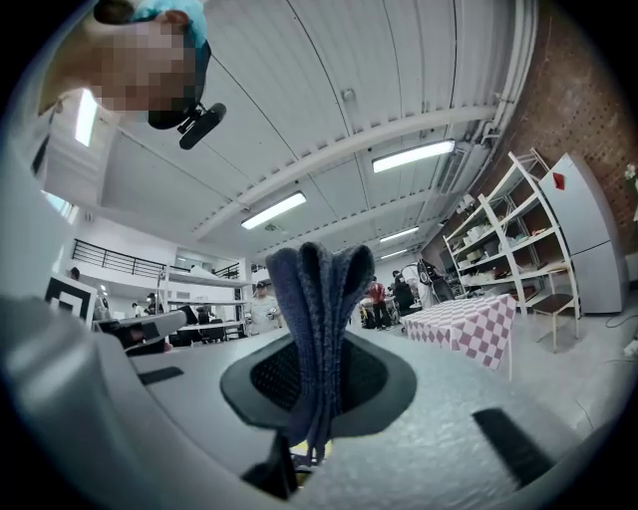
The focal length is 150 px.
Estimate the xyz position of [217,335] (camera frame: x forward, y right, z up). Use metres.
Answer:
(2.554, -2.154, -1.782)

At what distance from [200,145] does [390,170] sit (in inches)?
109.56

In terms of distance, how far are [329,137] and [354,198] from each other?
144.2 centimetres

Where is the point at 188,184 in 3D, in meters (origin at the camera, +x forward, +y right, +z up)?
(1.655, -1.897, 0.953)

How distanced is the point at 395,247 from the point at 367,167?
3.637 m

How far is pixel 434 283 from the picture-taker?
193.7cm

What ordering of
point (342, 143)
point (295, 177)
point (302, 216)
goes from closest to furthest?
point (342, 143) < point (295, 177) < point (302, 216)

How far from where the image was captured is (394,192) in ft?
9.447

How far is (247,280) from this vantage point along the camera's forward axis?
3.721m

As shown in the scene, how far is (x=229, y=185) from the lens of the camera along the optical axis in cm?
192.9

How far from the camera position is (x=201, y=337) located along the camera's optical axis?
245.2 centimetres

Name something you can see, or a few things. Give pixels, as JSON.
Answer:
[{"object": "checked tablecloth", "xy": [465, 324]}, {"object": "cloth", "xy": [313, 298]}]

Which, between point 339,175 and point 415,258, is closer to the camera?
point 339,175

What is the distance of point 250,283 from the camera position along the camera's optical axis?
3.385m

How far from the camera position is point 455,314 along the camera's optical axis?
2.658 ft

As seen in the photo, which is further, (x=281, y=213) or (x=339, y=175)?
(x=281, y=213)

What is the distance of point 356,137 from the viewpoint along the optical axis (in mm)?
1567

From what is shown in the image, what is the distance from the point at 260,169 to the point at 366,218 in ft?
8.242
